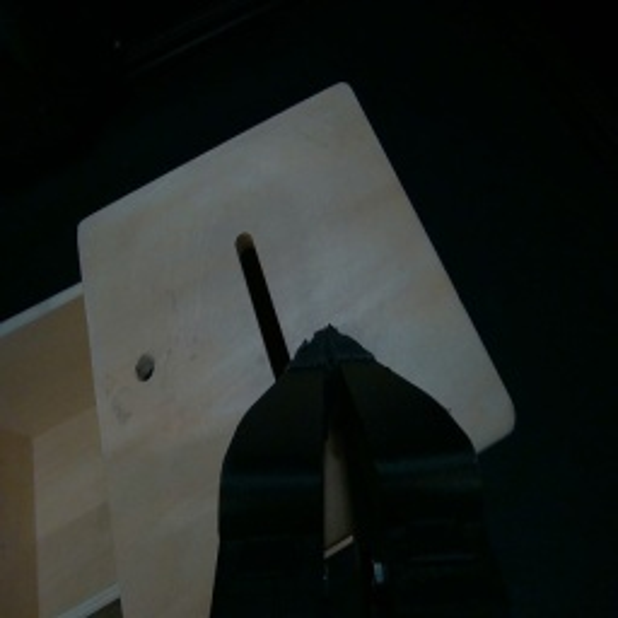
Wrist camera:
> Tell me the distance from the viewpoint to the spot at (397, 394).
(a) 2 inches
(b) 4 inches
(b)
> the depth at the spot at (20, 418)?
(a) 48 inches
(b) 10 inches
(c) 22 inches
(b)
> Say whether the spot at (512, 370) sits closer to the lens than the spot at (208, 114) does.
(a) No
(b) Yes
(b)
> So which is further, the spot at (389, 131) or the spot at (51, 455)?
(a) the spot at (389, 131)
(b) the spot at (51, 455)
(a)
> What is the depth value of the spot at (237, 92)?
(a) 14 inches
(b) 31 inches
(a)
> How far would I have to move to get from the spot at (512, 370) to the spot at (397, 394) in a straight line?
(a) 28 inches
(b) 12 inches
(c) 7 inches
(d) 18 inches
(c)
> What's the distance between the spot at (389, 131) and the spot at (20, 418)?
(a) 20 inches
(b) 31 inches
(c) 48 inches
(d) 13 inches
(d)
